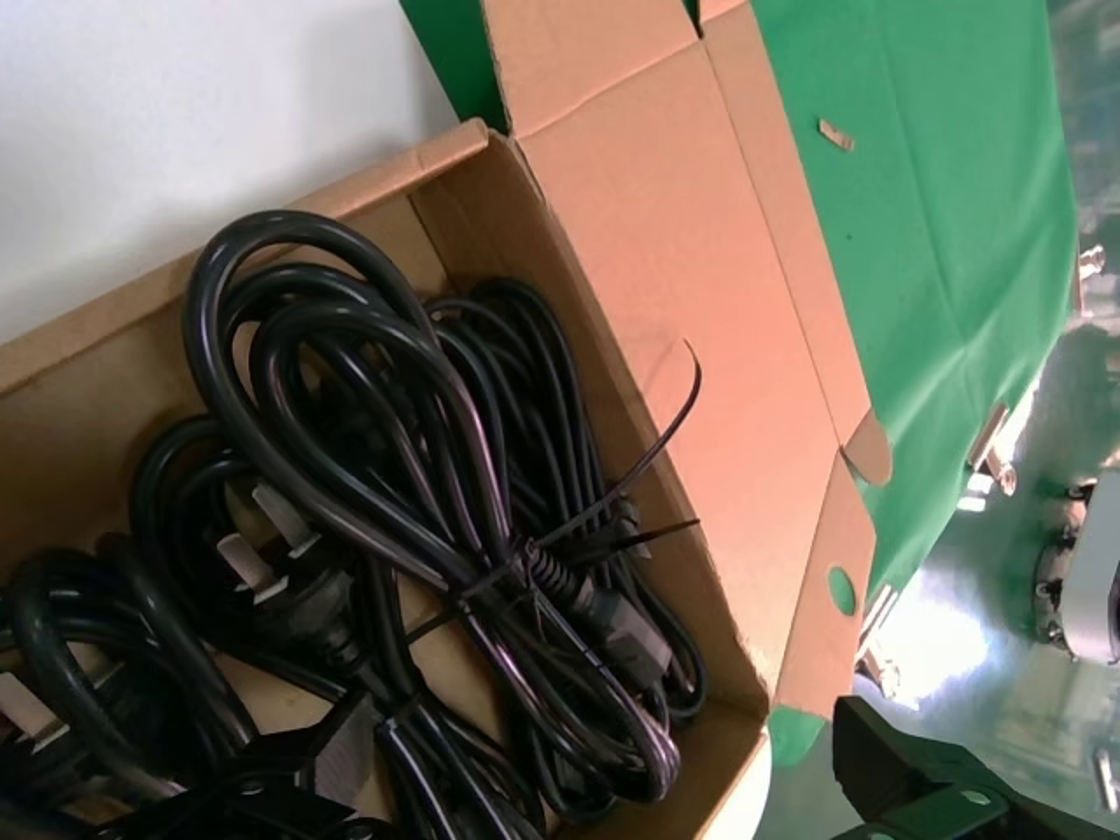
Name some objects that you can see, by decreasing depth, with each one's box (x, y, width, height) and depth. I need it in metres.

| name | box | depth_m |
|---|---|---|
| brown cardboard box | [0, 0, 891, 838] | 0.249 |
| black power cable | [184, 212, 521, 607] | 0.171 |
| black power cable | [131, 418, 413, 422] | 0.170 |
| black power cable | [0, 550, 229, 258] | 0.155 |

